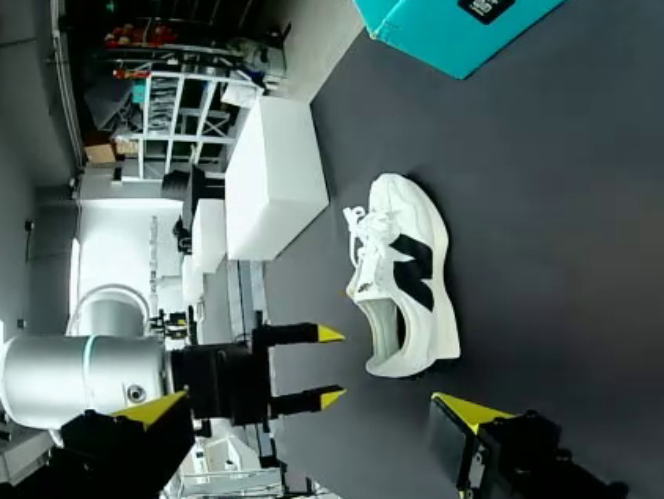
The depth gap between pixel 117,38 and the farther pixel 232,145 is 2.11 meters.
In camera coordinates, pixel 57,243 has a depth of 3.76 meters.
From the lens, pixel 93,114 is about 2.73 meters away.
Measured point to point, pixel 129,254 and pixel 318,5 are 4.07 meters apart.
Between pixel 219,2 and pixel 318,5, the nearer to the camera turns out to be pixel 318,5.
